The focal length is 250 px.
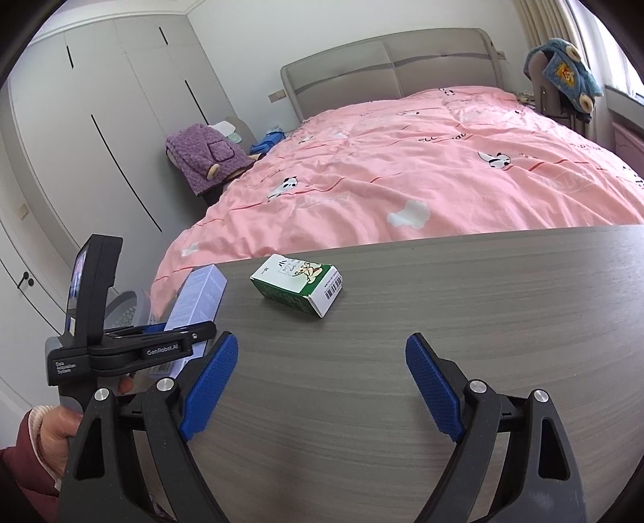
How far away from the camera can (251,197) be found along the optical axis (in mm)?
731

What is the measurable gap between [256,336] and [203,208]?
1.80 metres

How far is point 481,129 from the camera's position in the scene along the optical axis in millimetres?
576

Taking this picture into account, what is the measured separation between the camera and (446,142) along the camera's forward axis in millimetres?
536

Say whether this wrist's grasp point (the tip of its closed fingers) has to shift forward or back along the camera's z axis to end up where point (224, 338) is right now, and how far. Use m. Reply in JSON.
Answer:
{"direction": "back", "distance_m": 0.025}

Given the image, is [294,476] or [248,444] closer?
[294,476]

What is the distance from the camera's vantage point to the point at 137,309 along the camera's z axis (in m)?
0.29

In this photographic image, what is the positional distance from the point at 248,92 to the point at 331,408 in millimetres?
2654

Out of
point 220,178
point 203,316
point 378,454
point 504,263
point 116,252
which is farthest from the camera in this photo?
point 220,178

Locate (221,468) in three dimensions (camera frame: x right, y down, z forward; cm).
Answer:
(-7.5, 14.7, 12.8)

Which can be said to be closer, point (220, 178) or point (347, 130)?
point (347, 130)

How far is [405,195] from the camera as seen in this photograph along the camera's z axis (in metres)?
0.38

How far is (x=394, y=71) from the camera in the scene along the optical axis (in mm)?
1425

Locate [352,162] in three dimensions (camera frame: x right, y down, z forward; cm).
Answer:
(7.8, -27.9, 59.9)

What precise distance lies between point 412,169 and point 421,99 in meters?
1.35

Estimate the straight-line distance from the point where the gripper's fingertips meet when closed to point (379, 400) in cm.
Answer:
5.8

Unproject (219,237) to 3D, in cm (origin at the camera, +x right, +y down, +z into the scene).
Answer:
(-25.3, -7.9, 56.5)

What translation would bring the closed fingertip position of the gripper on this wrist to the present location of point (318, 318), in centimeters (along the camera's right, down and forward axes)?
(-0.5, 0.4, 7.5)

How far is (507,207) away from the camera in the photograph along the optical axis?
0.28 meters

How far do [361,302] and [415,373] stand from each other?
103 millimetres

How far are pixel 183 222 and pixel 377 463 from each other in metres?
1.79

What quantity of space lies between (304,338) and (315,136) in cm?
120.9

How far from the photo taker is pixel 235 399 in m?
0.17

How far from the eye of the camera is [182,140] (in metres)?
1.19

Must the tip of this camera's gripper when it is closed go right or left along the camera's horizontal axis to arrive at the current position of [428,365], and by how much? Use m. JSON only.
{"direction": "right", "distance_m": 0.041}

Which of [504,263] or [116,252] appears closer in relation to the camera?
[116,252]

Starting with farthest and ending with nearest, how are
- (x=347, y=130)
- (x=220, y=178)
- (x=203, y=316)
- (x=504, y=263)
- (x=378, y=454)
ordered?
(x=220, y=178), (x=347, y=130), (x=203, y=316), (x=504, y=263), (x=378, y=454)
